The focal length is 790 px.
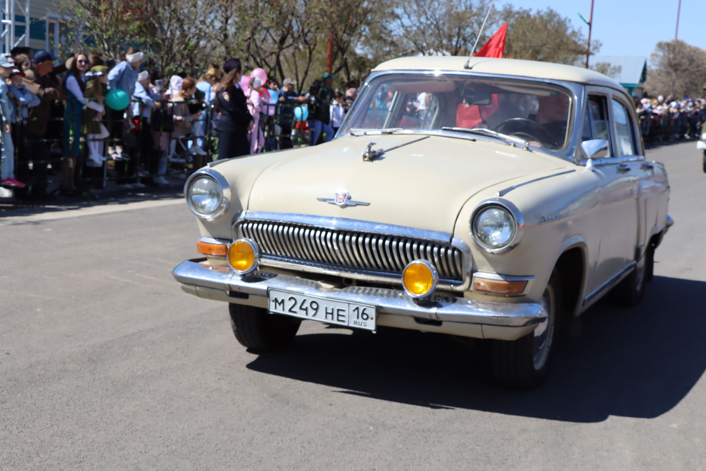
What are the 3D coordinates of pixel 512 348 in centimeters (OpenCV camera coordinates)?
(83, 59, 411)

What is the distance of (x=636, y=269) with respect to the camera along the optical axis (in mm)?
6277

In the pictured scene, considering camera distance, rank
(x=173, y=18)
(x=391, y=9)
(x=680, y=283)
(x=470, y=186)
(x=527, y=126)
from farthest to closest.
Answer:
1. (x=391, y=9)
2. (x=173, y=18)
3. (x=680, y=283)
4. (x=527, y=126)
5. (x=470, y=186)

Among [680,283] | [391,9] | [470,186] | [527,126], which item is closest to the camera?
[470,186]

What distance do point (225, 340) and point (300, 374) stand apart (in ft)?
2.50

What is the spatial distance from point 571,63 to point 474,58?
39751 mm

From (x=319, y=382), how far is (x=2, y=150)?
7.00 metres

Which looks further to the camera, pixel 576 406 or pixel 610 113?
pixel 610 113

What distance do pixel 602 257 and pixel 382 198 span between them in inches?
65.7

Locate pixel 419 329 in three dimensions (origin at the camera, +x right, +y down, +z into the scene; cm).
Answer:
(32, 45, 381)

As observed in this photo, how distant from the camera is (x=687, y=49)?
75.2 meters

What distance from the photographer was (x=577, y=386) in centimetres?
449

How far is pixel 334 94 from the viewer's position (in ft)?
59.0

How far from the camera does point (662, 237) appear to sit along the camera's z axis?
6.81 m

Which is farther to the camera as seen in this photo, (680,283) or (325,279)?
(680,283)

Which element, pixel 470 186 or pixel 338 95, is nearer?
pixel 470 186

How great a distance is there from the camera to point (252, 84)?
13695mm

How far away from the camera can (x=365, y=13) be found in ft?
82.0

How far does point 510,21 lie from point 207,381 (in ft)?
116

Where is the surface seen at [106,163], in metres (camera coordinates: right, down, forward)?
(-3.60, -1.05, 11.51)

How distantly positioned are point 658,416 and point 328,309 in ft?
6.00

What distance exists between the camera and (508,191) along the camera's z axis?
383 centimetres

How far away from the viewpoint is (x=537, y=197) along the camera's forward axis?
388 centimetres
